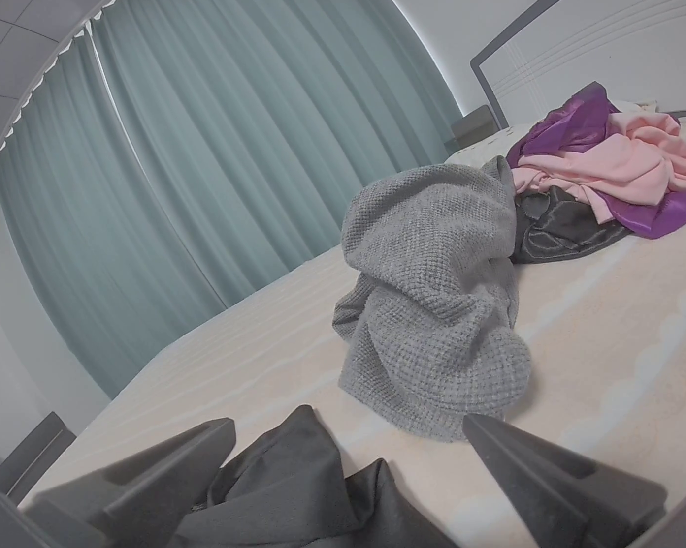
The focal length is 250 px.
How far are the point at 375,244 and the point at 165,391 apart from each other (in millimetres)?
538

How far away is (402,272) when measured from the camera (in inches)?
5.03

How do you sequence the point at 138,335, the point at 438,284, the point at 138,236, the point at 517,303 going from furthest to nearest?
the point at 138,335, the point at 138,236, the point at 517,303, the point at 438,284

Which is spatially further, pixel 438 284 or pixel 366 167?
pixel 366 167

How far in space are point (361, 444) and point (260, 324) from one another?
42.4 cm

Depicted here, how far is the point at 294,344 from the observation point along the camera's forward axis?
0.318m

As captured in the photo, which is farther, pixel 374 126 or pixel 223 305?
pixel 223 305

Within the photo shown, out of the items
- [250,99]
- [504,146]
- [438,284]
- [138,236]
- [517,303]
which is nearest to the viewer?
[438,284]

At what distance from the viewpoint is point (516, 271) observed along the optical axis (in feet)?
0.686

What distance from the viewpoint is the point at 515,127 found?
0.761 meters

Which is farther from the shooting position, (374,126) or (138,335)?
(138,335)

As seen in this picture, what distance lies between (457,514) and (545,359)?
96mm

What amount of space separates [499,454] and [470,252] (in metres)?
0.109

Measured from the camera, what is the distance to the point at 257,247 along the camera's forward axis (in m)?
1.349

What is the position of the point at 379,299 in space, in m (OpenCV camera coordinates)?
(0.022, 0.015, 0.154)

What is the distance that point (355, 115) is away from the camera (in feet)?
3.985

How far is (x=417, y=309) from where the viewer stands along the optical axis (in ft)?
0.416

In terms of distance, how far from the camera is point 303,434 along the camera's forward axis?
14.0 cm

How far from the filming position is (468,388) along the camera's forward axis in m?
0.089

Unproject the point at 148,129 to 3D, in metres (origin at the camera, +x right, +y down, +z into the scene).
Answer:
(-1.112, -0.856, 1.144)

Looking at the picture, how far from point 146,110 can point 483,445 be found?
1.886 meters

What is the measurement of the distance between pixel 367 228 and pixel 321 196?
116.4cm

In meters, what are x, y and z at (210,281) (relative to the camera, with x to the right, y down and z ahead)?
(-0.772, 0.033, 1.381)
